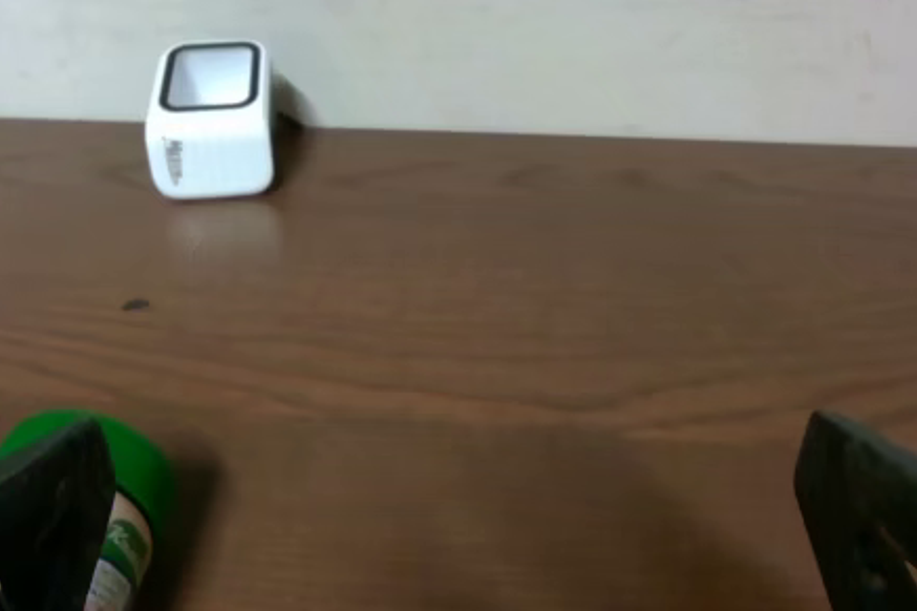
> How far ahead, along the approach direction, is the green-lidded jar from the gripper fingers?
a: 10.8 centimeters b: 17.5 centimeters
a
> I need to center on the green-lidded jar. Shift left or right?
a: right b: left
b
